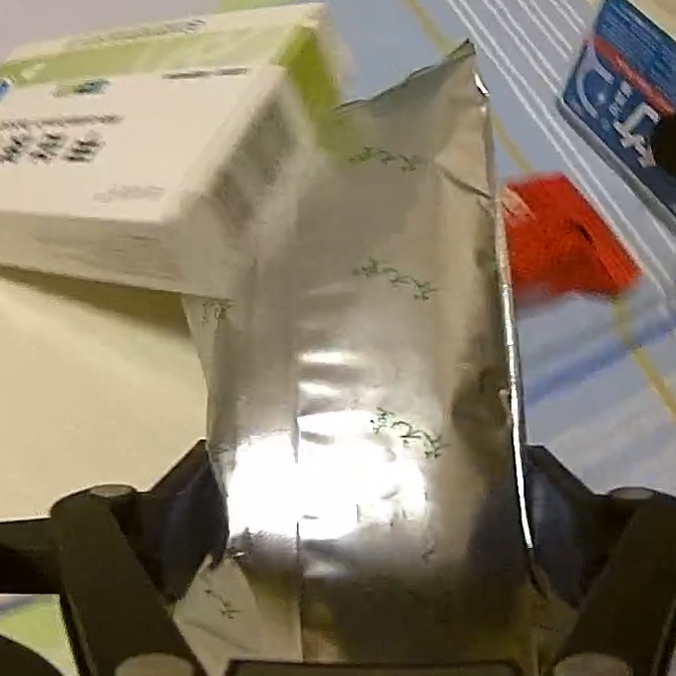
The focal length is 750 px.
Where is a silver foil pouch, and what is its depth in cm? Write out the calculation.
Location: (364, 348)
Opposite edges: (204, 361), (515, 360)
Size in pixels = sqrt((515 - 204)**2 + (361 - 360)**2) = 311 px
Actual size ~ 5.3 cm
Depth = focal length * actual size / size in pixels = 750 * 5.3 / 311 = 12.8 cm
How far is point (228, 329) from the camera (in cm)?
12.8
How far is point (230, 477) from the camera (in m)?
0.12
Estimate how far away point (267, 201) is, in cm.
14.6
